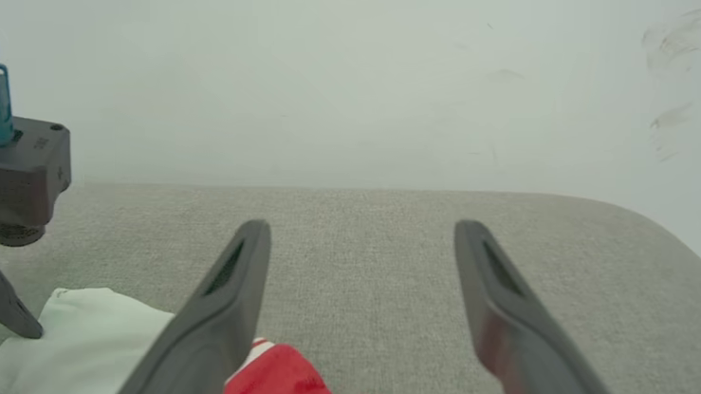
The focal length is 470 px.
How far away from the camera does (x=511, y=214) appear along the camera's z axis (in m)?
0.391

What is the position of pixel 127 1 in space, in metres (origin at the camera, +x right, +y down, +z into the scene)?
(-0.240, -0.211, 0.503)

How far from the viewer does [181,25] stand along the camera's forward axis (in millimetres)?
513

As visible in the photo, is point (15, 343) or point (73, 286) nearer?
point (15, 343)

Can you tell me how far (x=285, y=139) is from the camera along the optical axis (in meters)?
0.573

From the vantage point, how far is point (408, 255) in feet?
1.055

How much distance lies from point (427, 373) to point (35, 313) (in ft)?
0.732

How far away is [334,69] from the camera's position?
0.533 m

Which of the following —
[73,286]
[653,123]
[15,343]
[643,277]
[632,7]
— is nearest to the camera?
[15,343]

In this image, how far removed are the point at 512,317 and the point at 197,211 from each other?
0.336 metres

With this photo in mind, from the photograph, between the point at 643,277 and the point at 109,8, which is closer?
the point at 643,277

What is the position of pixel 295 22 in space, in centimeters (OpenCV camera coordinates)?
(-5.9, -19.0, 51.0)

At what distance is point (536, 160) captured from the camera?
0.580m

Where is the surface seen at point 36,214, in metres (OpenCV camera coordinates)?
(-0.119, 0.006, 0.175)

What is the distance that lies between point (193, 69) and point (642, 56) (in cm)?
51.4

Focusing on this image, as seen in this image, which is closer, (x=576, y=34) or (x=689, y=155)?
(x=576, y=34)

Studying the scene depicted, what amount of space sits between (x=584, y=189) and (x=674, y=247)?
238 mm

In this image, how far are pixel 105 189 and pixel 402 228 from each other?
0.883 ft

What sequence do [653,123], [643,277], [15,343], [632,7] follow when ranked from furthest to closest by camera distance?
[653,123] > [632,7] > [643,277] > [15,343]

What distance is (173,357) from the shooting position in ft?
0.236

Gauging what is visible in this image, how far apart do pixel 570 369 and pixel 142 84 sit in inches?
22.55

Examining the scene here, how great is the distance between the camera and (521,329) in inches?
3.03

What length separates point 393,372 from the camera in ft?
0.768
